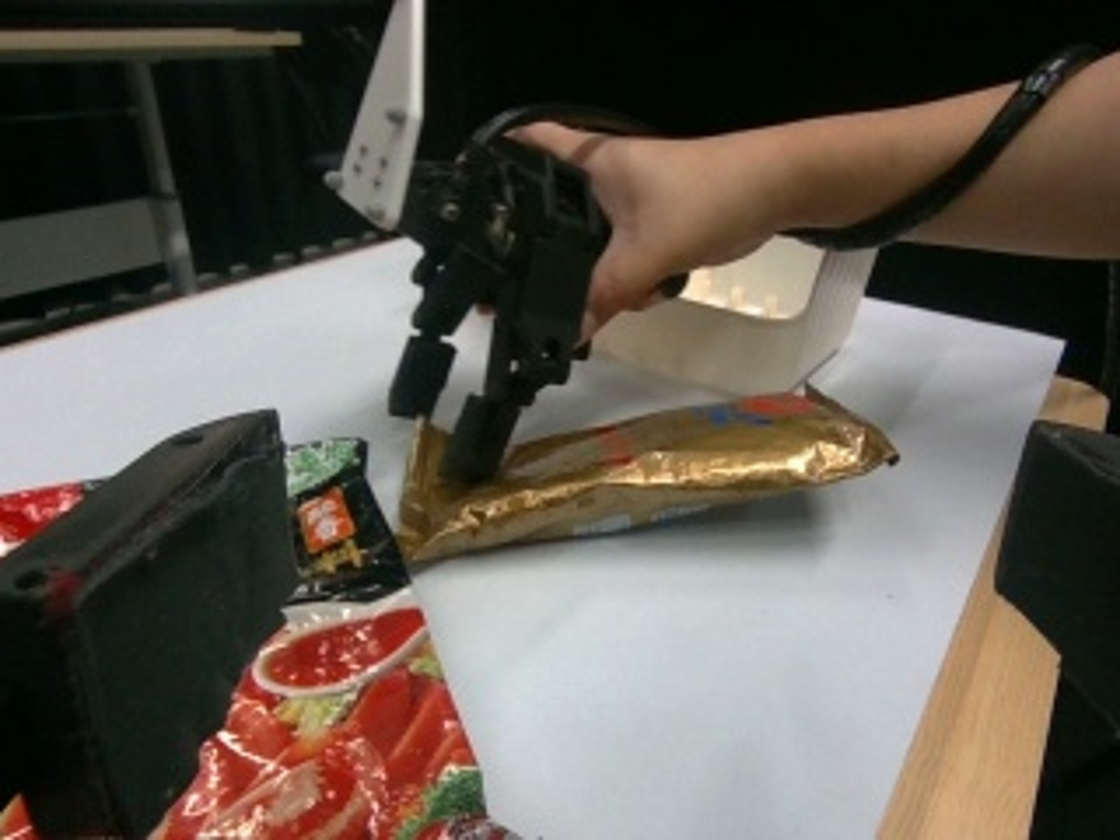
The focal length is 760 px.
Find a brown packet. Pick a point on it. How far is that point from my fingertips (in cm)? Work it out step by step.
Where the fingertips would meet: at (639, 472), depth ≈ 11.4 cm
Brown packet: at (603, 481), depth ≈ 29.5 cm
Forward = object depth − fingertip depth = 29.5 − 11.4 = 18.1 cm
Right of the fingertips ≈ 0.2 cm
Down from the fingertips ≈ 1.5 cm
Distance = √(forward² + right² + down²) = √(18.1² + 0.2² + 1.5²) = 18.2 cm
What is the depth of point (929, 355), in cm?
48.5
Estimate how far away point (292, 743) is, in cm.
18.5
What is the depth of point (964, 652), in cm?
26.1
